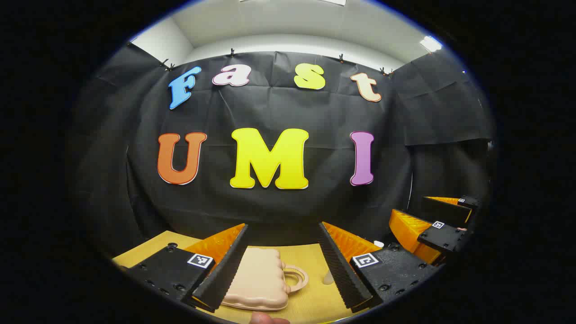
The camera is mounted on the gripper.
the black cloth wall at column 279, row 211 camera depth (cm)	55.8
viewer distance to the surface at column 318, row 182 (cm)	58.7
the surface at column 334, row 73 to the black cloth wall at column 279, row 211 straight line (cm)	87.2
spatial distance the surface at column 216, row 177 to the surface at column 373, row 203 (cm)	75.5
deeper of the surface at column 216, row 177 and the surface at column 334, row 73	surface at column 334, row 73
